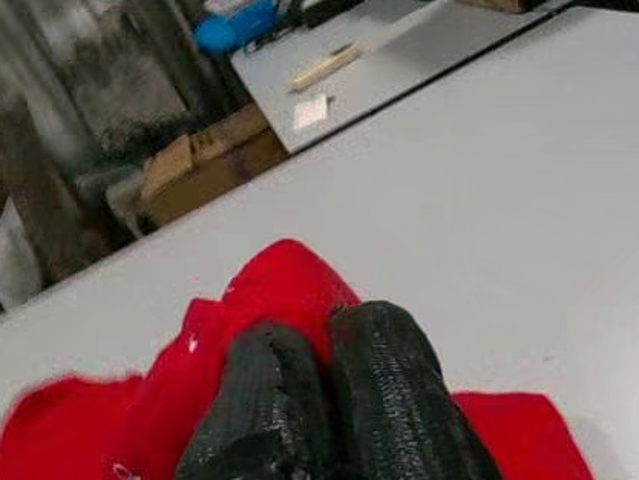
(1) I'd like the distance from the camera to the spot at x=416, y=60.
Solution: The camera is 87.7 cm from the spot at x=416, y=60.
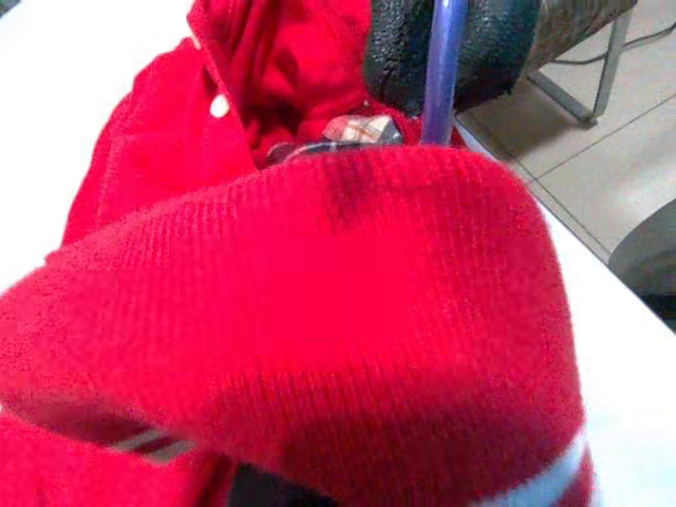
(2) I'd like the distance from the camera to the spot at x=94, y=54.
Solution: The camera is 41.4 cm from the spot at x=94, y=54.
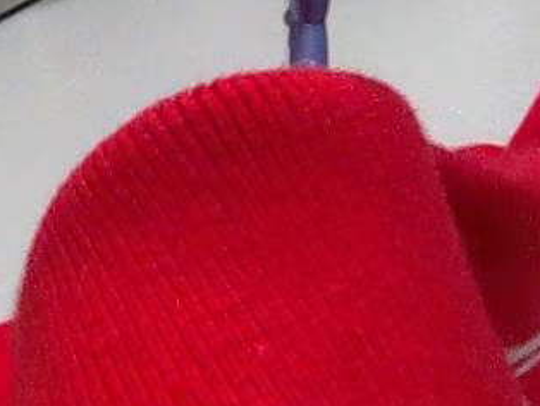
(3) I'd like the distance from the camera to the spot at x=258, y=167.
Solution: The camera is 5.4 cm from the spot at x=258, y=167.
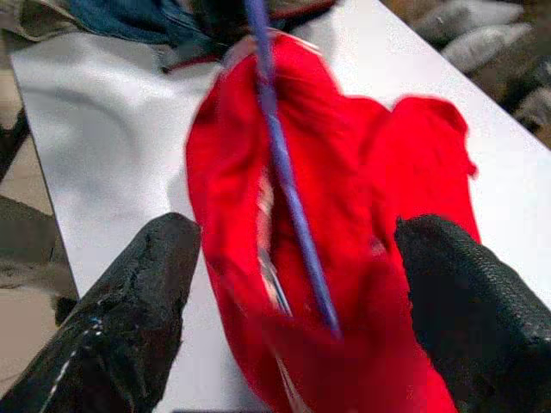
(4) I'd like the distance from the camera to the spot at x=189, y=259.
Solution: The camera is 9.2 cm from the spot at x=189, y=259.
